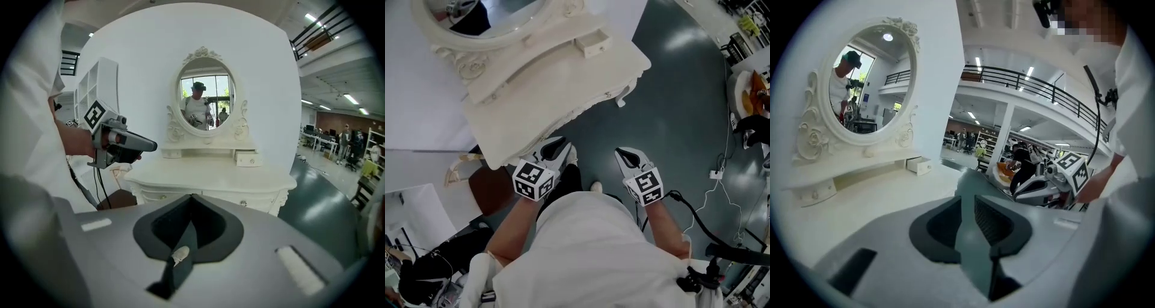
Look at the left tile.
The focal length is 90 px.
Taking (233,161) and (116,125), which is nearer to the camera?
(116,125)

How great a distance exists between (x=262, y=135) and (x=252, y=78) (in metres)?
0.46

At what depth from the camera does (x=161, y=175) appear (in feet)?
1.60

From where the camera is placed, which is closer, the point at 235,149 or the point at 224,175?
the point at 224,175

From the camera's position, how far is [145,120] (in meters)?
0.80

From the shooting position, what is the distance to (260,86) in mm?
506

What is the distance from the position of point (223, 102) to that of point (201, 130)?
27.6cm

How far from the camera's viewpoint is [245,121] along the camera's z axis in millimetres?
610

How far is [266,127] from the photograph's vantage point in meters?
0.61

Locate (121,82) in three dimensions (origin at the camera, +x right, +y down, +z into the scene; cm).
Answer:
(-80.2, -79.0, 71.8)

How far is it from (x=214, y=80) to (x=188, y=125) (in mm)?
408

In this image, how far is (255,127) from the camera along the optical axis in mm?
627

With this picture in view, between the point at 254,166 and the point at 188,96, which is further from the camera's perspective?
the point at 188,96

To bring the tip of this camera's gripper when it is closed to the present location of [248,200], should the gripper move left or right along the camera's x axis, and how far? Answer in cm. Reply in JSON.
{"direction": "right", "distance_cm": 26.2}

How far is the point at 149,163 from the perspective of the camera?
2.152 ft

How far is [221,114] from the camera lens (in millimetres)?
661

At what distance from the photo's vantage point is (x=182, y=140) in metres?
0.76

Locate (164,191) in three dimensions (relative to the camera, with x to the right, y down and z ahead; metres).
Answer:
(-0.145, 0.199, 0.432)

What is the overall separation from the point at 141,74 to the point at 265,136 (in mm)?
1264

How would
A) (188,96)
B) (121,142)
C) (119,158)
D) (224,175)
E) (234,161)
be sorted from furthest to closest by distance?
(188,96)
(234,161)
(224,175)
(119,158)
(121,142)

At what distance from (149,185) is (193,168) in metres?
0.27

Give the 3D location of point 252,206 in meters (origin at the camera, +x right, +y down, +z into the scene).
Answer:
(0.285, 0.260, 0.353)

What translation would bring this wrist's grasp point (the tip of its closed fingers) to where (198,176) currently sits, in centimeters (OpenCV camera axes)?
(3.8, 7.2, 35.7)

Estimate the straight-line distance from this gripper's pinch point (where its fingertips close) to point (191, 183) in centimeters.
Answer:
32.1

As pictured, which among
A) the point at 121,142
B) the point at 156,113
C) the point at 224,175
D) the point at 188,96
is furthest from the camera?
the point at 156,113

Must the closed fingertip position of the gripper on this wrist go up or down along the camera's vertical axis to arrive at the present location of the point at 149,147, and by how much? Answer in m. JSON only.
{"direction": "up", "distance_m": 0.064}

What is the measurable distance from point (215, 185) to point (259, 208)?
0.867 ft
